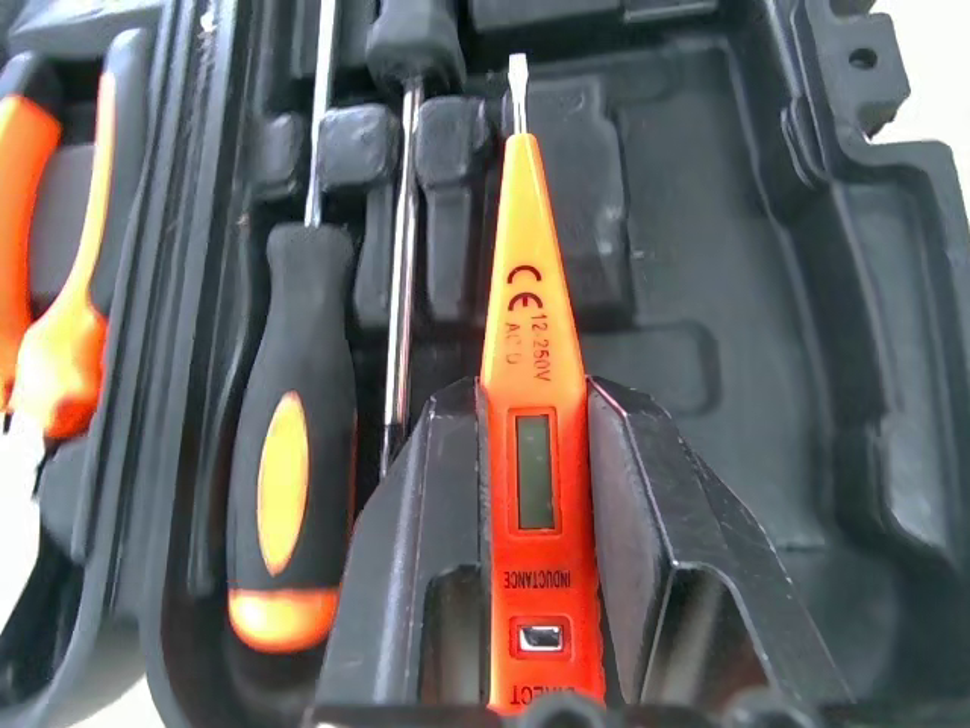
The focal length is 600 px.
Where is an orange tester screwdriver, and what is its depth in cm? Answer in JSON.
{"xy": [547, 640], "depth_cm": 8.2}
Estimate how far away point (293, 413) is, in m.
0.115
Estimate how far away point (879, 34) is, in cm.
10.8
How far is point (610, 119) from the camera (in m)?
0.121
